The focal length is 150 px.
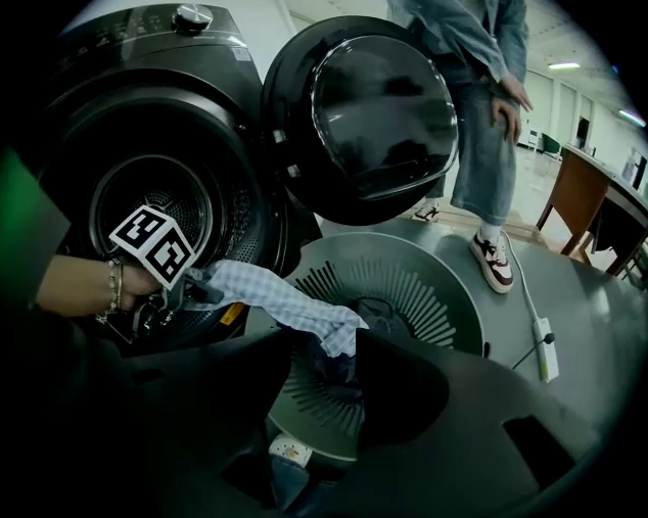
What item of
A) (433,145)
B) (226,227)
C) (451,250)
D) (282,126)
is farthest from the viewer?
(226,227)

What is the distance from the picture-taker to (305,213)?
38.3 cm

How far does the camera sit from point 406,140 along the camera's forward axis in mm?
230

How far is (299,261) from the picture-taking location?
0.328 m

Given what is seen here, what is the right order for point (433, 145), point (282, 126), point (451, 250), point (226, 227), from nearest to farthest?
point (282, 126) → point (433, 145) → point (451, 250) → point (226, 227)

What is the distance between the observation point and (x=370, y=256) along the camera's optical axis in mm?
320

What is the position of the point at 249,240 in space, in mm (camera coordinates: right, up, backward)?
(-159, 39, -311)

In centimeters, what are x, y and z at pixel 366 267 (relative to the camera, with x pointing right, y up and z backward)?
(9.8, -1.9, -35.0)

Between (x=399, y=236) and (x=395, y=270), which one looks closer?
(x=395, y=270)

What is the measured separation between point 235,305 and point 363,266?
0.939 feet

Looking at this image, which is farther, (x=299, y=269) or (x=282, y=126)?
(x=299, y=269)

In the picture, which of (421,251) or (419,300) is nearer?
(421,251)

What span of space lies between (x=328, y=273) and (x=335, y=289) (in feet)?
0.240

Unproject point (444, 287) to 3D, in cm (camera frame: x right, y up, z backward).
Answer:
(18.9, -4.6, -20.5)

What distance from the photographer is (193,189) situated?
18.54 inches

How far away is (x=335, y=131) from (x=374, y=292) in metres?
0.388

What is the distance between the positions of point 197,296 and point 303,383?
28.9 cm

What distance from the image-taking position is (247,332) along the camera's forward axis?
0.733ft

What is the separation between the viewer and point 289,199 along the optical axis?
0.322 meters

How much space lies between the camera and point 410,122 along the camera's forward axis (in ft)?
0.685

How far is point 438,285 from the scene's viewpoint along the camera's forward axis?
21.7 centimetres

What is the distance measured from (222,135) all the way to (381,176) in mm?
286

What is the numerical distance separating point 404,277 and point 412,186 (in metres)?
0.195
